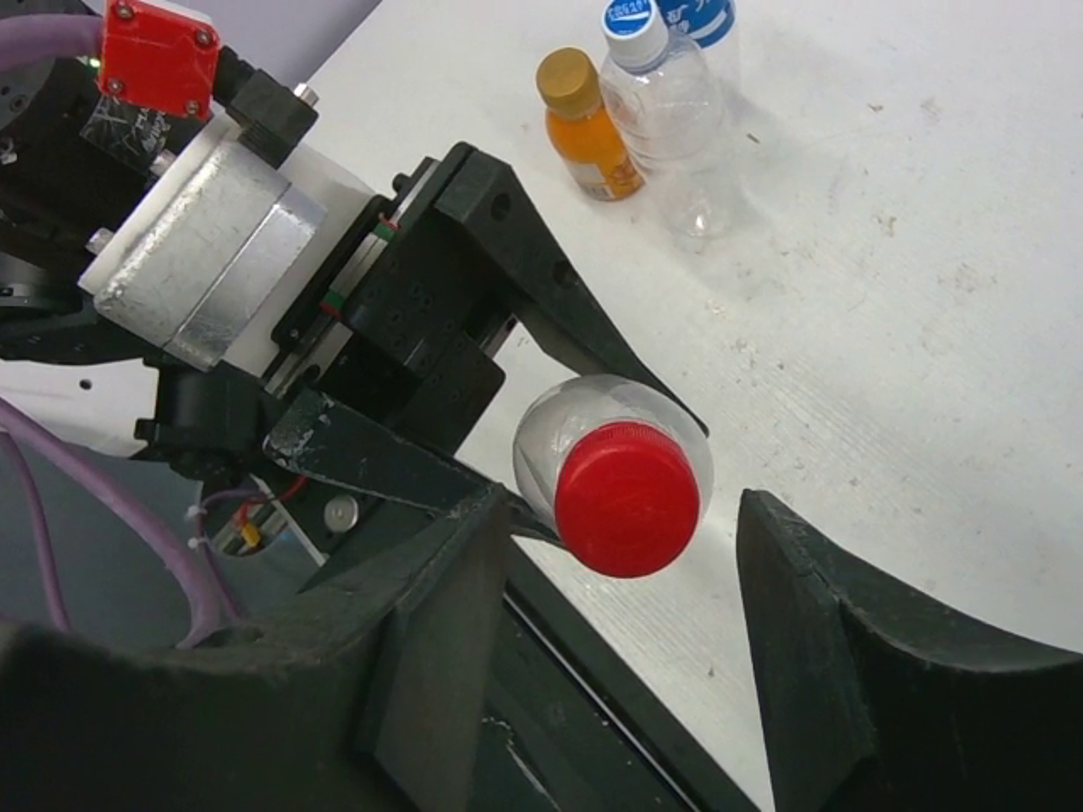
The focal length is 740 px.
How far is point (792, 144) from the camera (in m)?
0.558
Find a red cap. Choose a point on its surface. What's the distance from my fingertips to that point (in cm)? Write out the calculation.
Where the fingertips would meet: at (619, 495), depth ≈ 14.9 cm
Red cap: at (626, 489), depth ≈ 15.7 cm
Ahead = object depth − fingertip depth = 15.7 − 14.9 = 0.8 cm
Right of the fingertips ≈ 0.1 cm
Down from the fingertips ≈ 0.0 cm
Total distance = √(ahead² + right² + down²) = √(0.8² + 0.1² + 0.0²) = 0.8 cm
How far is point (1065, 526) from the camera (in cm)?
45.1
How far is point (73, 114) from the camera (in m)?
0.183
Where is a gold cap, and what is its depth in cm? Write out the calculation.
Position in the image: (567, 80)
Edges: (553, 52), (585, 116)
Apparent size = √((585 − 553)² + (116 − 52)²) = 72 px
Physical size ≈ 4.7 cm
Depth = focal length × physical size / apparent size = 740 × 4.7 / 72 = 48.3 cm
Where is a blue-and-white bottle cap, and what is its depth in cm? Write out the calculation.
Position in the image: (637, 34)
Edges: (606, 35), (669, 35)
Apparent size = 669 − 606 = 63 px
Physical size ≈ 3.2 cm
Depth = focal length × physical size / apparent size = 740 × 3.2 / 63 = 37.6 cm
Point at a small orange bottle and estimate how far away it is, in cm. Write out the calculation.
Position in the image: (588, 142)
Edges: (552, 54), (612, 198)
Apparent size = √((612 − 552)² + (198 − 54)²) = 156 px
Physical size ≈ 11.4 cm
Depth = focal length × physical size / apparent size = 740 × 11.4 / 156 = 54.1 cm
